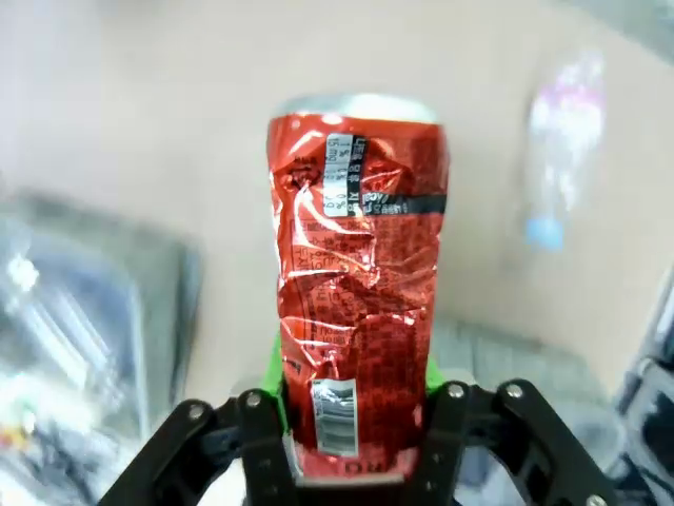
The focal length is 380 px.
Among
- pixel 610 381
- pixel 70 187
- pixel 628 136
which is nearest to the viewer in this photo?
pixel 628 136

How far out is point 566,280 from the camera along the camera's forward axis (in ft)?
1.00

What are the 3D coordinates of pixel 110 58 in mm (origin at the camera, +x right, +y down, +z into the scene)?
(-239, -212, 314)

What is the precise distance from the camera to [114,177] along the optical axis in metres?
0.35

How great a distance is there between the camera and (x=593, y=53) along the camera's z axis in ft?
0.83

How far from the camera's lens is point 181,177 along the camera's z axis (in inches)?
13.18

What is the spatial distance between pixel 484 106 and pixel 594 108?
0.09 meters

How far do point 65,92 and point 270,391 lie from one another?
17.00 inches

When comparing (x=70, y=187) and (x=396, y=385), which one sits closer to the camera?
(x=396, y=385)

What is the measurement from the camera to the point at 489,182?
298 millimetres

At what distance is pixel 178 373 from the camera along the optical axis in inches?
14.83

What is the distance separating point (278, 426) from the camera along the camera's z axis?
0.10 metres

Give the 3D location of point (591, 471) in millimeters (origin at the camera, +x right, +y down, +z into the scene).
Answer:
(64, 53, 70)

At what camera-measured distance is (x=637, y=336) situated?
1.003 feet

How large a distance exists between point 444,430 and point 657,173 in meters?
0.35

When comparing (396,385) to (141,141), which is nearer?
(396,385)

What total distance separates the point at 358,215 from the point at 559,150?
254mm

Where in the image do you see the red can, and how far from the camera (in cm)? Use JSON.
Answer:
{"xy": [353, 274], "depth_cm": 9.8}
